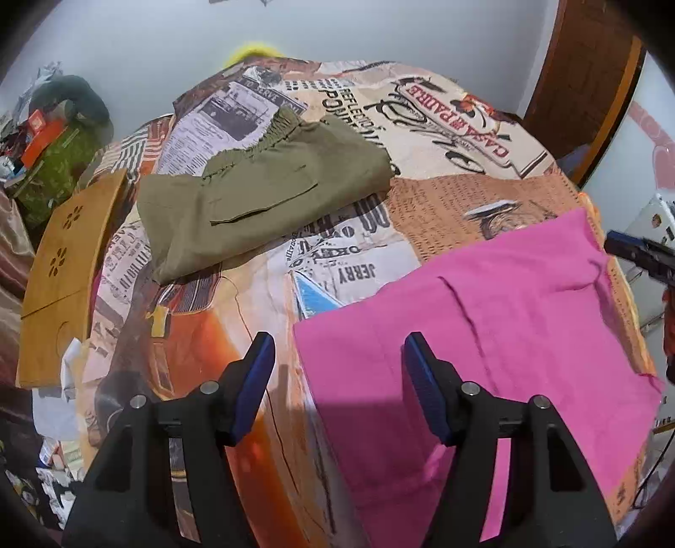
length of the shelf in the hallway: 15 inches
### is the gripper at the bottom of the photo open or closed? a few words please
it's open

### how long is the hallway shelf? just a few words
15 inches

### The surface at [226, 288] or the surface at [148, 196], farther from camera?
The surface at [148, 196].

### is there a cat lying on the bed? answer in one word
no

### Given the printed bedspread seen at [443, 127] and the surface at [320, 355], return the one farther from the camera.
The printed bedspread seen at [443, 127].

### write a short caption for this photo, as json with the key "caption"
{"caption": "a robot gripper over a bed with pink and olive green clothes on a newspaper-print cover"}

